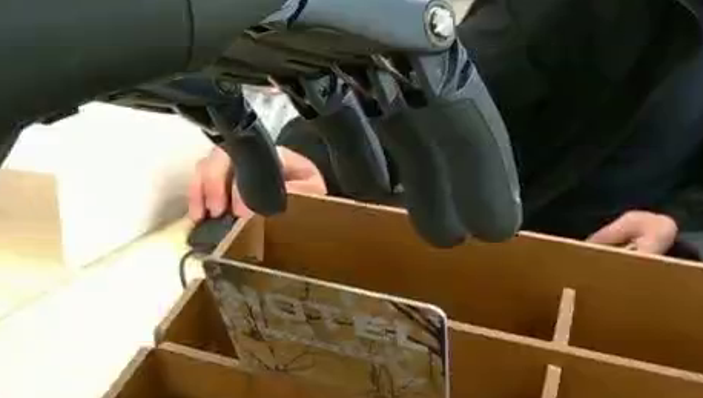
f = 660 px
In the comparison between the spot at pixel (132,275) and the card @ (329,332), the closer to the camera is the card @ (329,332).
In the comparison between the spot at pixel (226,285) and the spot at pixel (630,268), the closer to the camera is the spot at pixel (226,285).
In the comparison between the spot at pixel (247,383) and the spot at pixel (313,251), the closer to the camera is the spot at pixel (247,383).
In the comparison between the spot at pixel (464,377) and the spot at pixel (306,266), the closer to the camera is the spot at pixel (464,377).
Measured point to point, the spot at pixel (132,275) and the spot at pixel (313,251) are 28.7cm apart.
Going straight from the card @ (329,332) to the spot at pixel (226,285) covers 2.5cm.
The Euclidean distance from the spot at pixel (464,377) to the spot at pixel (630,268) measures 5.2cm.
